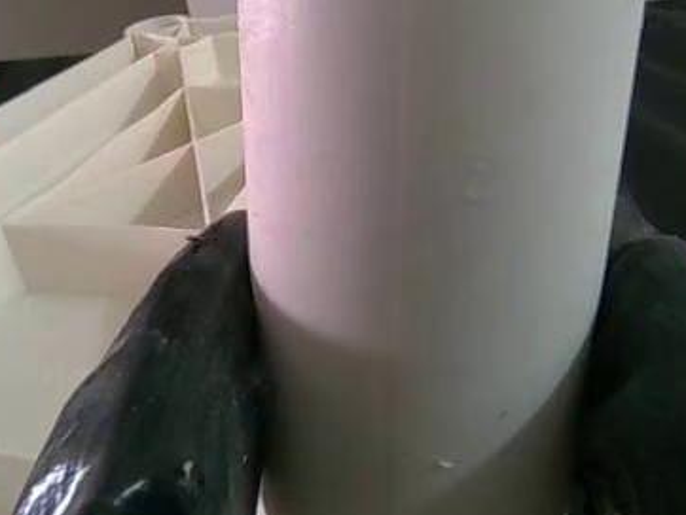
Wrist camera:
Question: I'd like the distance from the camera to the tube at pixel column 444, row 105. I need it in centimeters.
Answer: 6 centimeters

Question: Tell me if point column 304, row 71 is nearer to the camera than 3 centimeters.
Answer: nope

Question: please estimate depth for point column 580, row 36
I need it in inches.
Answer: 2 inches

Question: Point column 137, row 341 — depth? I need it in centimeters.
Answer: 7 centimeters

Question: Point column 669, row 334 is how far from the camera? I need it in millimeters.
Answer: 65 millimeters

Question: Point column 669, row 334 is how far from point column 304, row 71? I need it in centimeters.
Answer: 4 centimeters

